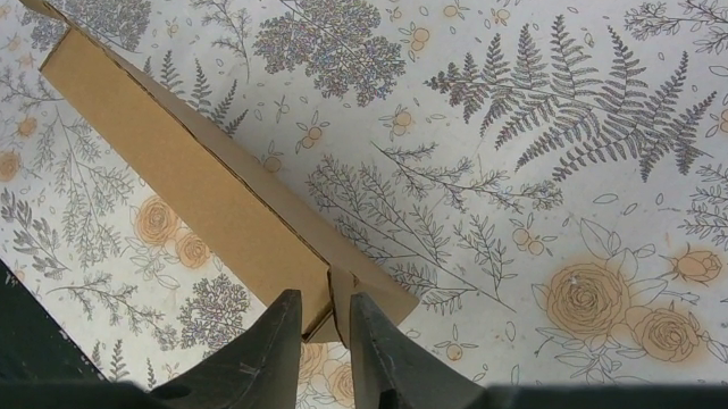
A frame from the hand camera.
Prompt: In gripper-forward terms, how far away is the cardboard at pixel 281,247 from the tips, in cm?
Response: approximately 3.4 cm

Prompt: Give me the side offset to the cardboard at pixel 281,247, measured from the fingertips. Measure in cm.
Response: 1.6 cm left

